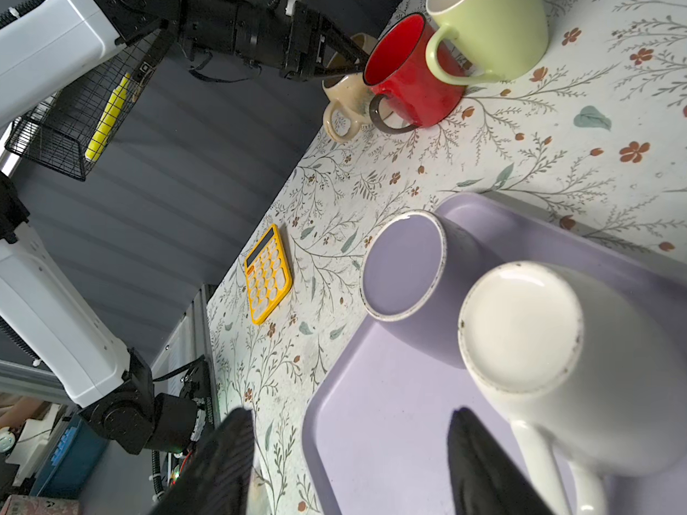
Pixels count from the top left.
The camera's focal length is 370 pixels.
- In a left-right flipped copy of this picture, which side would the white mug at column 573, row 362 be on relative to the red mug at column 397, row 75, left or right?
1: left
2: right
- 1
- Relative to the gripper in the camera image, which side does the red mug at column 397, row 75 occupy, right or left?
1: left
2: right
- 2
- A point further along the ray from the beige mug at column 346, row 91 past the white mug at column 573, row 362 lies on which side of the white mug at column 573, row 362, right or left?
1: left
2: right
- 2
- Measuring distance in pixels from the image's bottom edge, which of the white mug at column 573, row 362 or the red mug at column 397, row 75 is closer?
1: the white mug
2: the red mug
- 1
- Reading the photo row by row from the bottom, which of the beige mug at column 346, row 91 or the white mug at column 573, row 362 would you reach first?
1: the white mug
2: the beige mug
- 1
